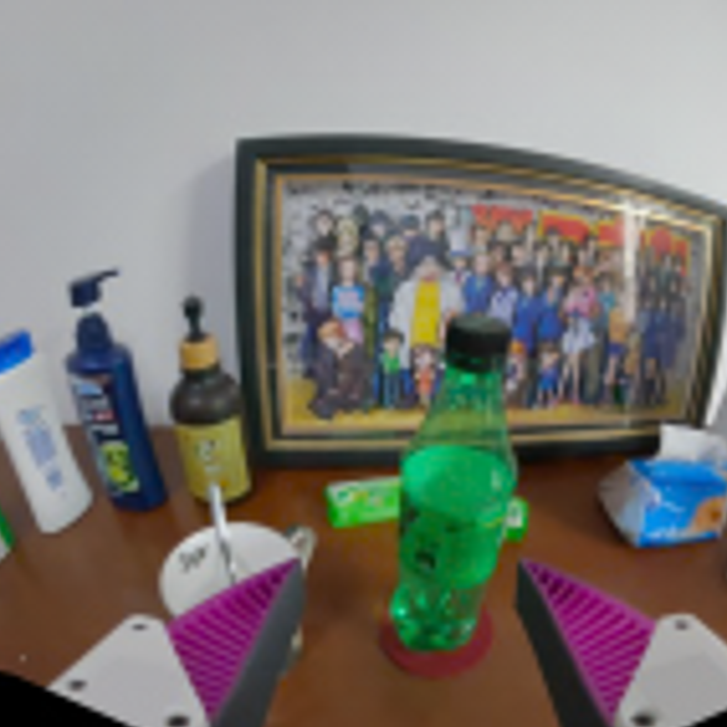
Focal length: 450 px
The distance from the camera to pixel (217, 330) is 0.532 m.
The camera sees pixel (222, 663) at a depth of 0.086 m.
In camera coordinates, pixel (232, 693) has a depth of 0.074 m.
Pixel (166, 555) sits 0.369 m from the camera.
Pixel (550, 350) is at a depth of 0.482 m.
